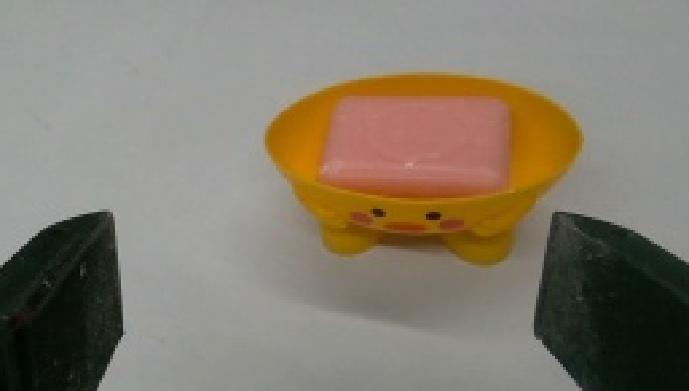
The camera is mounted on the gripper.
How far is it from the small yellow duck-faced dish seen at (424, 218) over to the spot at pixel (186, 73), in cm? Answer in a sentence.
The spot at pixel (186, 73) lies at a distance from the small yellow duck-faced dish seen at (424, 218) of about 23.4 centimetres.
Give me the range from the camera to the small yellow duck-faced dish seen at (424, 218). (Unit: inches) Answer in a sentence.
Seen from the camera, the small yellow duck-faced dish seen at (424, 218) lies at a depth of 9.0 inches.
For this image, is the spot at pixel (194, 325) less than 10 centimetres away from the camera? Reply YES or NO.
NO
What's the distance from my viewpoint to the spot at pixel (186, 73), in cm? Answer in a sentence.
The camera sees the spot at pixel (186, 73) at a depth of 39.3 centimetres.
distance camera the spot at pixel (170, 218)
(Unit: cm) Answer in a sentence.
In camera coordinates, the spot at pixel (170, 218) has a depth of 30.7 centimetres.
